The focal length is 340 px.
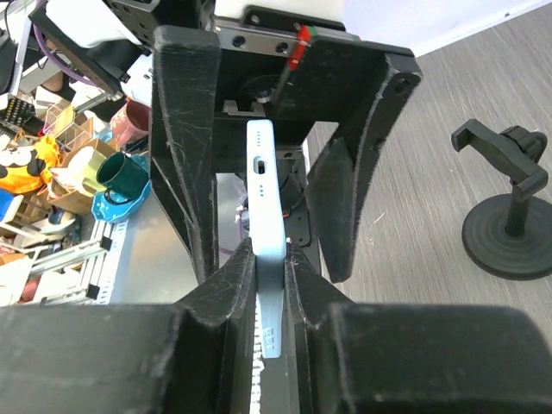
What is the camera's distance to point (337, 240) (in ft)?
0.619

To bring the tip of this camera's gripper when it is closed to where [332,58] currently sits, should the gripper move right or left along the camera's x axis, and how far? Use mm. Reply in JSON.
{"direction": "right", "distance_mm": 28}

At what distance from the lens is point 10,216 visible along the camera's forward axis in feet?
7.301

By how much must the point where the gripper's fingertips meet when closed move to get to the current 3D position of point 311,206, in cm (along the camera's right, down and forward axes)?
(2.5, -1.8, 6.7)

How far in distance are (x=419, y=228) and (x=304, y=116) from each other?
0.356 meters

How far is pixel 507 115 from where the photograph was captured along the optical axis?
49.5 centimetres

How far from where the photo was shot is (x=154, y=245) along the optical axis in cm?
71.8

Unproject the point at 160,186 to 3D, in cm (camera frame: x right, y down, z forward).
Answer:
(-6.5, -1.1, 18.8)

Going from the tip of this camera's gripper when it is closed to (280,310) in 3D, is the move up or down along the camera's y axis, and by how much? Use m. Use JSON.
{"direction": "down", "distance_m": 0.023}

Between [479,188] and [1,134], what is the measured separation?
128.01 inches

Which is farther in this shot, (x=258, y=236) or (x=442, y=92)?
(x=442, y=92)

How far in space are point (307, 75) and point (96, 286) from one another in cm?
74.4

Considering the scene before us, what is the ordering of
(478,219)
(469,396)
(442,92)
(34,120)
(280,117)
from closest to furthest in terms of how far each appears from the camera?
(469,396) → (280,117) → (478,219) → (442,92) → (34,120)

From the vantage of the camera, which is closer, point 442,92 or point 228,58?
point 228,58

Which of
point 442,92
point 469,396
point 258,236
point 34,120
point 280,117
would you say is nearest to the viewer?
point 469,396

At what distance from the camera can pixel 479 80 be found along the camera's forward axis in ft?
1.794

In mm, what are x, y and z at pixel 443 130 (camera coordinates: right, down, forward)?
(264, -120, 532)

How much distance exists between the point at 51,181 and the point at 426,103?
2391mm

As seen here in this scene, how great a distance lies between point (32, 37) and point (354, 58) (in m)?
0.751

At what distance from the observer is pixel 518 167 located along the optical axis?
9.87 inches

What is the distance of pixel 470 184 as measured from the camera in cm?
47.1

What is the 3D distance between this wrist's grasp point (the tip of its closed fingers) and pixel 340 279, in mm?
62

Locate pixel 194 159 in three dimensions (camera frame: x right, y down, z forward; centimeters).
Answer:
(-3.5, -2.0, 14.5)

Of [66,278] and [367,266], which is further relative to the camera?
[66,278]

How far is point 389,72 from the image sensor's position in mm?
153

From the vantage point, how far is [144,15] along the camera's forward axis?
219mm

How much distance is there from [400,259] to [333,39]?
1.253 ft
